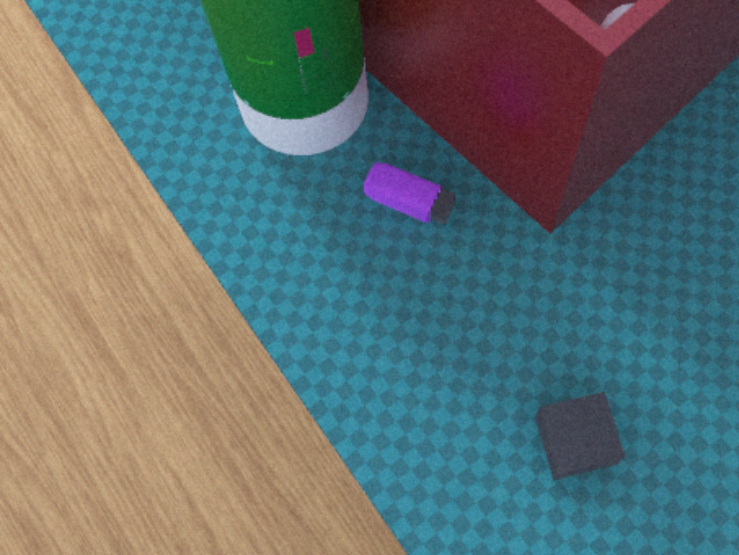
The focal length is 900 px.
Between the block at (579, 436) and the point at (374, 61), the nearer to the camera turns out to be the block at (579, 436).
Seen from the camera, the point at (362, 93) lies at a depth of 51.2 centimetres.
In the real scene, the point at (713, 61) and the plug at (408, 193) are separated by 18.8 centimetres, point to point.
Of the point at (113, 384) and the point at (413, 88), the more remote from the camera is the point at (113, 384).
